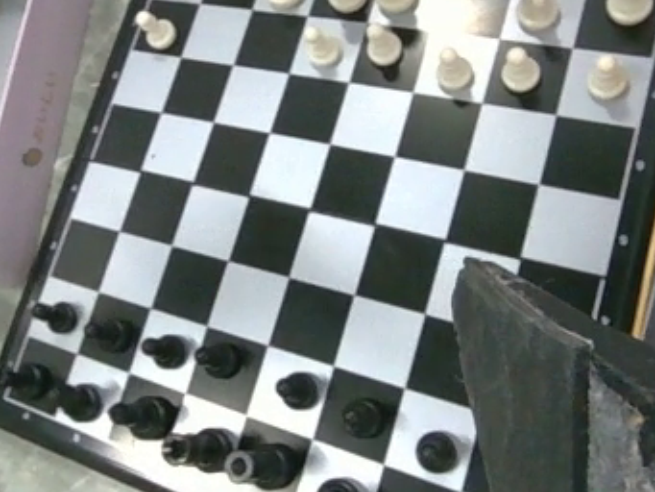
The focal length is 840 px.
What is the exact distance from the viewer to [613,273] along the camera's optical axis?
1.118 feet

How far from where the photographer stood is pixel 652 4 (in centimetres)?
35.6

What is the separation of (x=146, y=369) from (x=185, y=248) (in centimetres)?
5.9

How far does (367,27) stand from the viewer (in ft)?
1.304

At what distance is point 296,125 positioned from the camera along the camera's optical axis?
395 mm

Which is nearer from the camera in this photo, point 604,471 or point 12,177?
point 604,471

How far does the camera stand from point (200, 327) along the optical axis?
38.6cm

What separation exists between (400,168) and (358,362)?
0.286 feet

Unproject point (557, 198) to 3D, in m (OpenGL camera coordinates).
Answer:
(0.094, 0.020, -0.353)

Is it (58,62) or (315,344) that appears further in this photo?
(58,62)

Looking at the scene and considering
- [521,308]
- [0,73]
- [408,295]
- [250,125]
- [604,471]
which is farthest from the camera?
[0,73]

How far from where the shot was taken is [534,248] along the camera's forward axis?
13.84 inches

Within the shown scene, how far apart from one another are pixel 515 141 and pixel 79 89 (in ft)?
0.807

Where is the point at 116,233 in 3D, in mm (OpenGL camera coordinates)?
(-107, 6, -412)

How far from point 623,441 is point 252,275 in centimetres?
30.4

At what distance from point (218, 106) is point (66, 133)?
0.102m

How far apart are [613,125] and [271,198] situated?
0.151 meters

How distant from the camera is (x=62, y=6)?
0.447 meters

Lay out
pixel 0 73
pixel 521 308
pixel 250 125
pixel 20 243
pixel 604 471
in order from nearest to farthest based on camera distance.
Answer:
pixel 604 471
pixel 521 308
pixel 250 125
pixel 20 243
pixel 0 73

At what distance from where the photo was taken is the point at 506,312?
0.122 m

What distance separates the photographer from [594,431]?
3.70 inches

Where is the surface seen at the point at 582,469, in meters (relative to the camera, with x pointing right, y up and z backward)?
(0.028, -0.025, -0.098)

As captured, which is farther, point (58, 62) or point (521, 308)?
point (58, 62)
